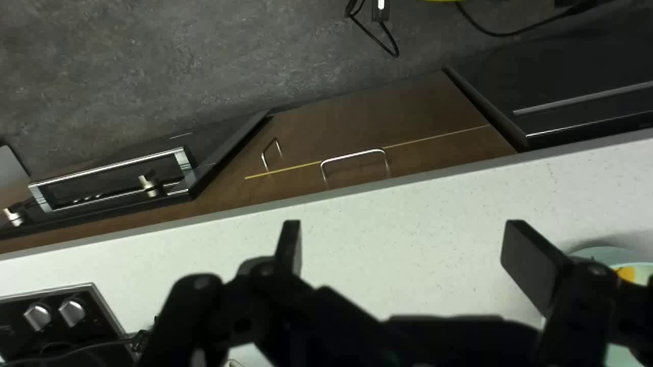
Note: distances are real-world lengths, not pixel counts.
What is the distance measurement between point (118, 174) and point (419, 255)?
2.445ft

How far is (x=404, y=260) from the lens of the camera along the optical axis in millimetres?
524

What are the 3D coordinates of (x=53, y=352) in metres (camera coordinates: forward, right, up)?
(0.712, -0.521, -0.320)

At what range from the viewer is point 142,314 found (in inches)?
25.44

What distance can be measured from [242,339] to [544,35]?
1392mm

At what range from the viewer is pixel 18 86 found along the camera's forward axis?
1532 mm

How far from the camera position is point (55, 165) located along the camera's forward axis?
1693 mm

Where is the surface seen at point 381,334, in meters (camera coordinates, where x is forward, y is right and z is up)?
(0.081, 0.012, -0.033)

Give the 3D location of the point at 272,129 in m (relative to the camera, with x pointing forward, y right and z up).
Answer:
(1.088, -0.161, 0.159)

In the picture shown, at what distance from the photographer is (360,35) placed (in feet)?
4.139

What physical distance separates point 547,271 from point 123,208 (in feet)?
2.486

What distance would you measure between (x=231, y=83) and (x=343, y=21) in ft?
1.544

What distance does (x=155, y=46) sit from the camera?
54.36 inches

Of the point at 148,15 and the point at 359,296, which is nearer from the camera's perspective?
the point at 359,296

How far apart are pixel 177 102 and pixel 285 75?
45.7 centimetres

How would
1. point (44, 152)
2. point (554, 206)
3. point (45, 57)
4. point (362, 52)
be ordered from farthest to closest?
point (44, 152) > point (45, 57) > point (362, 52) > point (554, 206)

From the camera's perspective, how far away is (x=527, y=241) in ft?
0.455

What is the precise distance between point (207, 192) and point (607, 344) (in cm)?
69.5

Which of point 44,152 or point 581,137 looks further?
point 44,152

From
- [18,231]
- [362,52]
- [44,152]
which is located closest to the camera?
[18,231]

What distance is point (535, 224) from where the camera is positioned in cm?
47.2

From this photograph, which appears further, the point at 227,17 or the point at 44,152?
the point at 44,152

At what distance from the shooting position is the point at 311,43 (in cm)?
129.6
